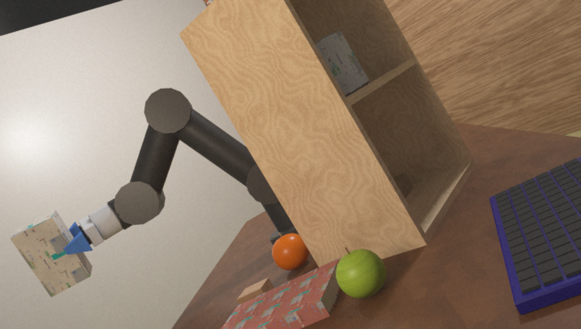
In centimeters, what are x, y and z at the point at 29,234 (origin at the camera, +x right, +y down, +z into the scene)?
(-58.8, 15.8, 113.1)

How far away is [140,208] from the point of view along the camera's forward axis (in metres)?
1.216

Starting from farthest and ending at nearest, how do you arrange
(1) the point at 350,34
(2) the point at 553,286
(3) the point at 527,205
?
(1) the point at 350,34, (3) the point at 527,205, (2) the point at 553,286

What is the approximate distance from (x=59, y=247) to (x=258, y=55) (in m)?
0.727

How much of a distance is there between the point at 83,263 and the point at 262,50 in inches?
29.73

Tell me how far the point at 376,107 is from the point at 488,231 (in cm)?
43.3

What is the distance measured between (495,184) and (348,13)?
1.403ft

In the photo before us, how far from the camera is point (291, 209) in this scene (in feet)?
2.693

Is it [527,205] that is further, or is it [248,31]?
[248,31]

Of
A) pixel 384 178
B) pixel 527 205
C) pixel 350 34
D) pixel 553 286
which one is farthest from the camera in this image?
pixel 350 34

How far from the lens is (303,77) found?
71.8cm

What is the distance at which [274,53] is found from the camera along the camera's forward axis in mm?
728

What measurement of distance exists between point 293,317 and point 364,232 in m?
0.170

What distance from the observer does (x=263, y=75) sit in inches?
29.62

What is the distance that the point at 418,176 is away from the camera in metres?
1.022

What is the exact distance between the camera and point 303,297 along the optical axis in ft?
2.354

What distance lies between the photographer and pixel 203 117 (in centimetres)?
121.4

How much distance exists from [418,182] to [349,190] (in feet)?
1.074

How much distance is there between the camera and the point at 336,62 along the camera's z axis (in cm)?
86.5

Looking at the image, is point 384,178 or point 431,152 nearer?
point 384,178

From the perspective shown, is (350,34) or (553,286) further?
(350,34)

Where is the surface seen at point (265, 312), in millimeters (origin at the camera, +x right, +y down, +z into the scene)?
(-37, 221, 748)

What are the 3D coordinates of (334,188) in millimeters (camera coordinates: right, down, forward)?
(66, 37, 761)
